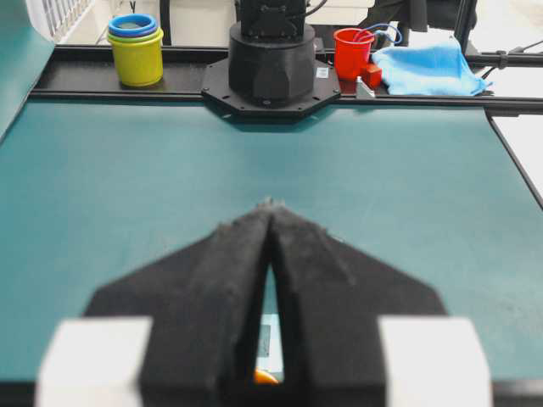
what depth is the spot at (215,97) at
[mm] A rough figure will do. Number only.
770
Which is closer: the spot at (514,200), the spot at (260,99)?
spot at (514,200)
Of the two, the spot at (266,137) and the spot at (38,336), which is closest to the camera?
spot at (38,336)
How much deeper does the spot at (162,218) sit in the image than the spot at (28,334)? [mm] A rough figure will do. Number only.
138
